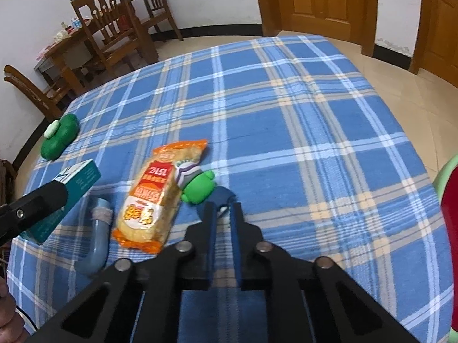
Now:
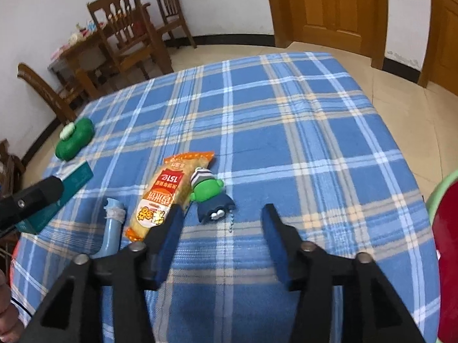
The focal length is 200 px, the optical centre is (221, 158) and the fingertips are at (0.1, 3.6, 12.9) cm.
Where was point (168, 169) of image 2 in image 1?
[157, 161]
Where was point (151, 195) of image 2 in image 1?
[138, 191]
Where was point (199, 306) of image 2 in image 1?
[198, 313]
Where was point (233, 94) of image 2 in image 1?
[224, 79]
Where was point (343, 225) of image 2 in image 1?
[353, 214]
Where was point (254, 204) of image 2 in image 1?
[253, 195]
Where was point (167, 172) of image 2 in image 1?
[156, 165]
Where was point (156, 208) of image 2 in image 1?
[143, 205]
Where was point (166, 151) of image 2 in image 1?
[154, 143]
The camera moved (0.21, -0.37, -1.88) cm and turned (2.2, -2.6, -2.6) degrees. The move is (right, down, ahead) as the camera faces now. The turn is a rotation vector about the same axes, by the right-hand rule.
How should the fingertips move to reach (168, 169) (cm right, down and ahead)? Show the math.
In image 1: (157, 161)
Lens distortion: small
With the camera's turn undone = (157, 161) rotated by (-2.2, 2.6, 2.6) degrees = (167, 166)
Disparity in y = 166 - 169 = -3 px, too small to triangulate
Depth by eye ~ 17.6 cm
Right of the camera = (x - centre x) * depth / focal length = (168 - 221) * 17.6 / 200 = -4.7 cm
Down from the camera = (y - centre y) * depth / focal length = (169 - 158) * 17.6 / 200 = 1.0 cm
From the fingertips = (right, down, depth) - fingertips = (-4.7, 1.0, 17.6) - (0.1, 3.6, 12.9) = (-4.8, -2.6, 4.7) cm
Between the fingers? no
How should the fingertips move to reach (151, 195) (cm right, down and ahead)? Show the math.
In image 1: (138, 191)
Lens distortion: small
With the camera's turn undone = (138, 191) rotated by (-2.2, 2.6, 2.6) degrees = (146, 195)
Disparity in x = 146 - 151 = -5 px, too small to triangulate
Depth by eye ~ 16.1 cm
Right of the camera ~ -5.9 cm
Down from the camera ~ 3.1 cm
From the fingertips = (right, down, depth) - fingertips = (-5.9, 3.1, 16.1) - (0.1, 3.6, 12.9) = (-6.0, -0.5, 3.2) cm
Between the fingers? no
